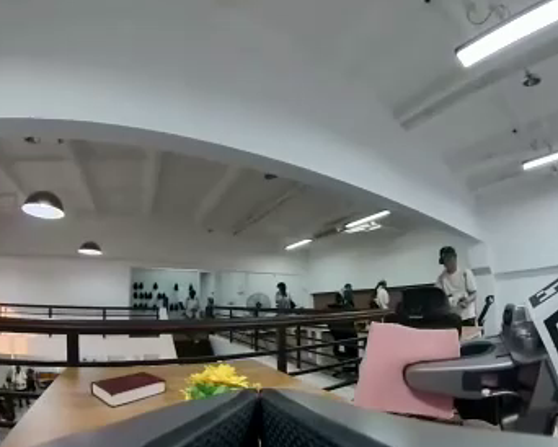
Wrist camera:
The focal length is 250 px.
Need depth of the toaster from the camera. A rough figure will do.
Not visible
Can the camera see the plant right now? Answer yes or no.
Yes
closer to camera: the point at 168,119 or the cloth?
The cloth
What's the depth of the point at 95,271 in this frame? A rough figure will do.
15 feet
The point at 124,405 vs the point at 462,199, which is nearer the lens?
The point at 124,405
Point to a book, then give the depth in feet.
126,387, 2 feet
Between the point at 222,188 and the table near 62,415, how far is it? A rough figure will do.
15 feet
